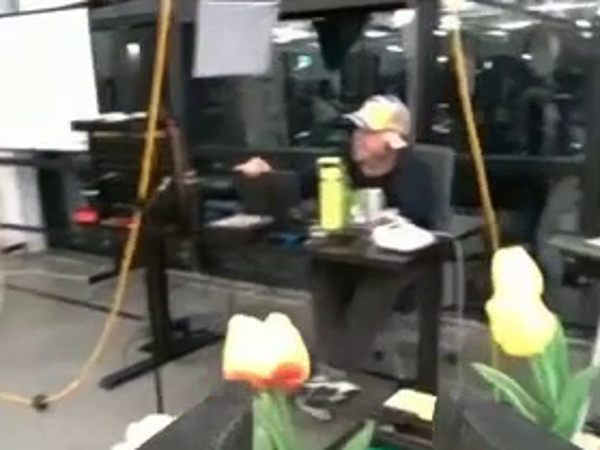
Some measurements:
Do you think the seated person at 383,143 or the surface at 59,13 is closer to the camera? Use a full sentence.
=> In this photo, of the seated person at 383,143 and the surface at 59,13, the one closer to the camera is the seated person at 383,143.
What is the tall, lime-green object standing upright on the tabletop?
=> It looks like a bottle.
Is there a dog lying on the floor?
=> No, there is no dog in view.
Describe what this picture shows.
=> A person in a cap sits at a dark desk with a laptop by large dark windows, with yellow and red tulips in the foreground and yellow cables hanging down.
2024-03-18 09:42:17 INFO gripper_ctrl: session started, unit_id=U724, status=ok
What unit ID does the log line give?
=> U724
